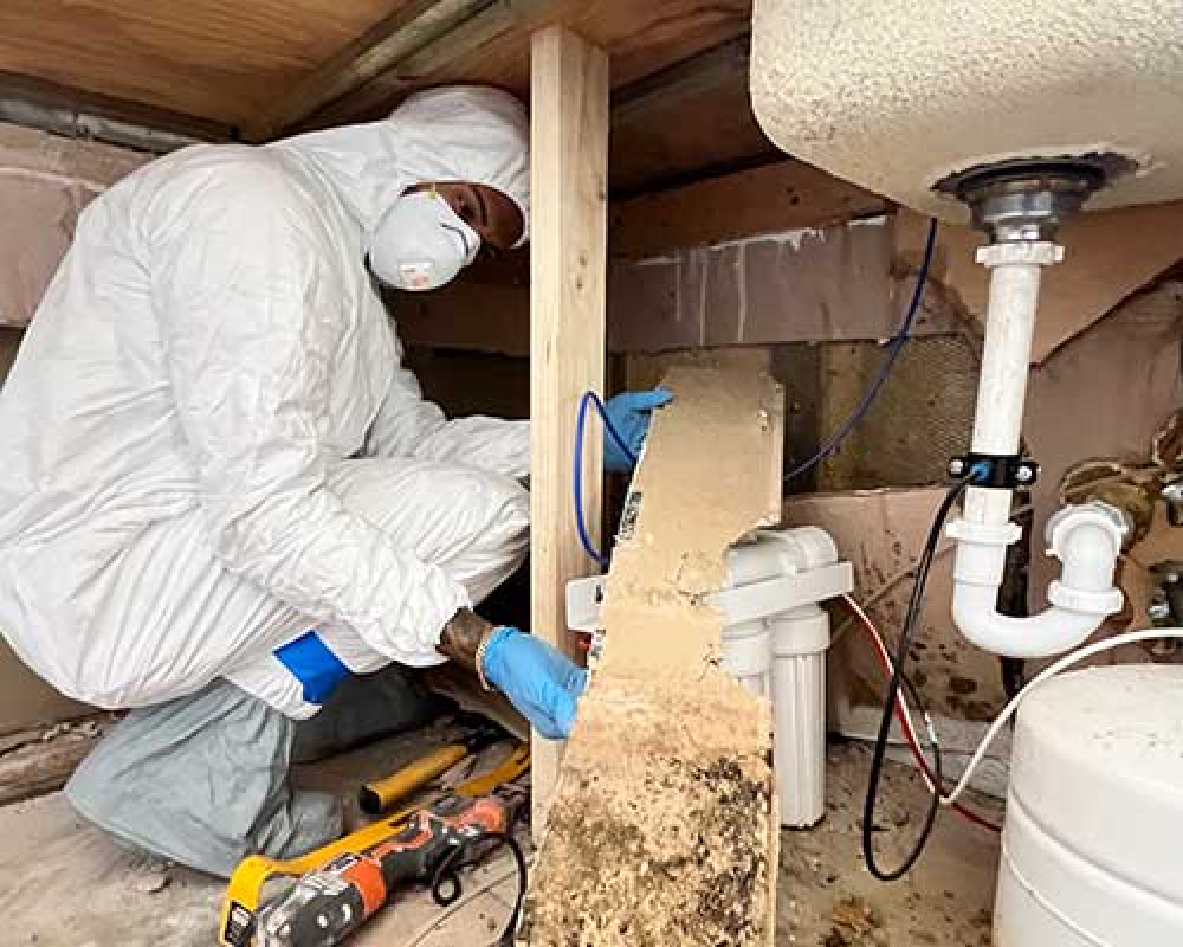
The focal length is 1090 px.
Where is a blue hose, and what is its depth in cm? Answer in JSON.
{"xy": [580, 467], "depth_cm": 111.6}
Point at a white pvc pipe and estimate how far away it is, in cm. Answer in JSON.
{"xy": [992, 505], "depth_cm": 92.0}
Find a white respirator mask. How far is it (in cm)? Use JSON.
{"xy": [422, 245], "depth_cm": 122.2}
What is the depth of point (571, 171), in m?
1.083
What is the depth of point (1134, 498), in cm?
108.1
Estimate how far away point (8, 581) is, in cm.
114.4
